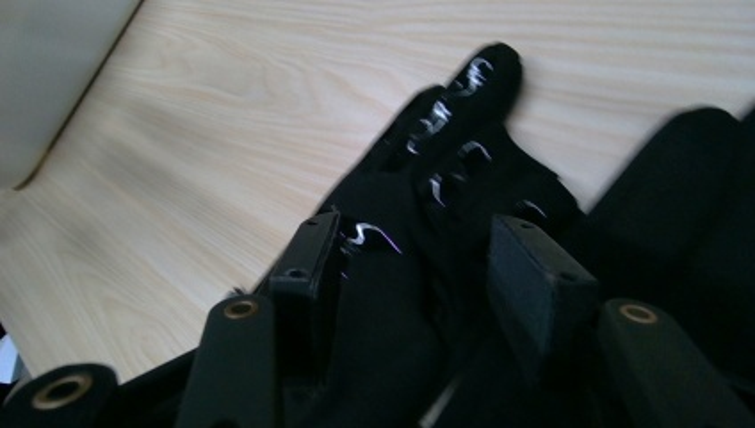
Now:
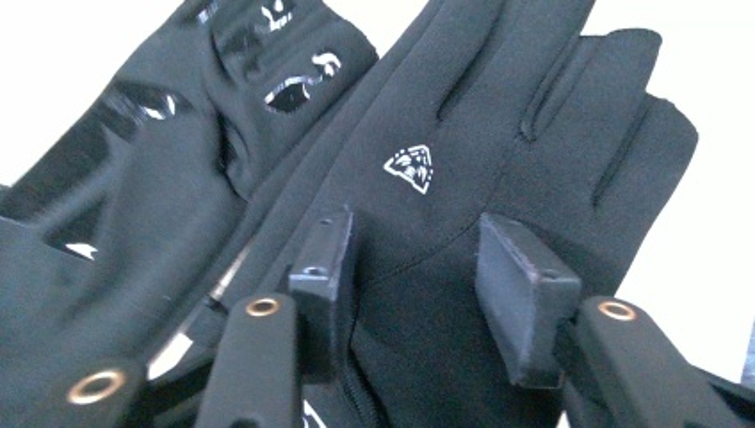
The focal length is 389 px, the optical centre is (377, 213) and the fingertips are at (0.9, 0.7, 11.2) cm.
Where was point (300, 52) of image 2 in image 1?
[500, 202]
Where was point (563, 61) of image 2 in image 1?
out of view
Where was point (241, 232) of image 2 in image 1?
[445, 375]
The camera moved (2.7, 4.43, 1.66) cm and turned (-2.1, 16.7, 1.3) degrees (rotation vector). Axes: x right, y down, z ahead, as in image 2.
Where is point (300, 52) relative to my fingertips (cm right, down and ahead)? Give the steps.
Match in image 1: (500, 202)
Lens distortion: small
Corrected for the turn = (500, 202) rotated by (2.1, -16.7, -1.3) degrees = (382, 187)
Shift in y = 187 - 52 = 135 px
Pixels from centre = 187 - 213 = -26 px
Depth = (focal length · move down - pixels from centre · move ahead) / shift = (389 · 4.43 - (-26) · 1.66) / 135 = (1723.27 - (-43.16)) / 135 = 1766.43 / 135 = 13.1 cm
Right of the camera = (x - centre x) · depth / focal length = (300 - 377) · 13.1 / 389 = -2.6 cm
Down from the camera = (y - centre y) · depth / focal length = (52 - 213) · 13.1 / 389 = -5.4 cm
Offset = (right, down, depth) - fingertips = (-2.6, -5.4, 13.1) - (0.9, 0.7, 11.2) = (-3.5, -6.1, 1.9) cm
Between the fingers? no
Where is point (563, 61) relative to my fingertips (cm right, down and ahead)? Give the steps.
Match in image 1: out of view, so can't triangulate
Depth ≈ 10.2 cm
Right of the camera = (x - centre x) · depth / focal length = (563 - 377) · 10.2 / 389 = 4.9 cm
Down from the camera = (y - centre y) · depth / focal length = (61 - 213) · 10.2 / 389 = -4.0 cm
Offset = (right, down, depth) - fingertips = (4.9, -4.0, 10.2) - (0.9, 0.7, 11.2) = (4.0, -4.7, -1.0) cm
Between the fingers? no
